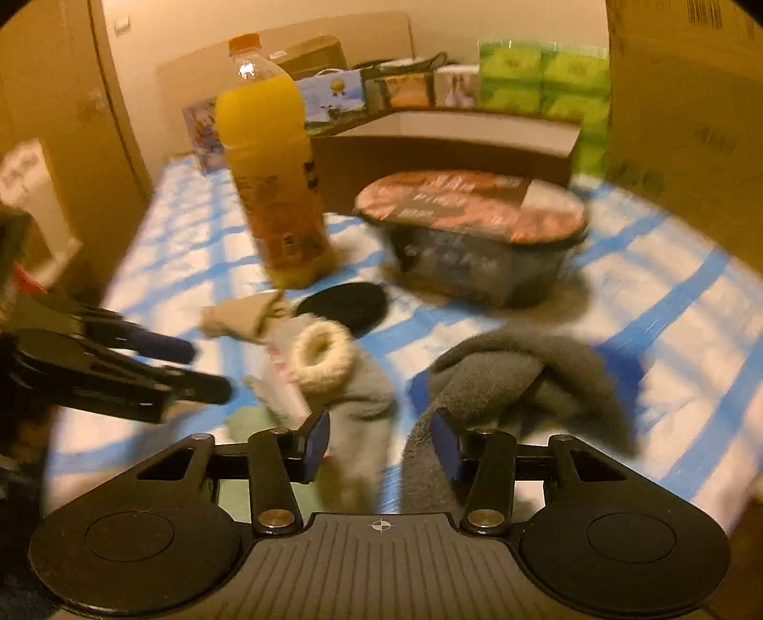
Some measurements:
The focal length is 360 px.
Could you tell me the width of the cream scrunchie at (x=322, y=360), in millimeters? Roughly 40 millimeters.
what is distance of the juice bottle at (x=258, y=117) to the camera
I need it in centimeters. Roughly 26.5 centimeters.
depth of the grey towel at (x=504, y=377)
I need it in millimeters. Its depth is about 179 millimeters.
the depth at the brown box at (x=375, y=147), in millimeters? Its depth is about 384 millimeters.
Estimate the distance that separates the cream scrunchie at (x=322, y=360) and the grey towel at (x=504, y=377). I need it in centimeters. 11.1 centimeters
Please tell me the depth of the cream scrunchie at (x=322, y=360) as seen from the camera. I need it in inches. Looks like 8.7 inches.
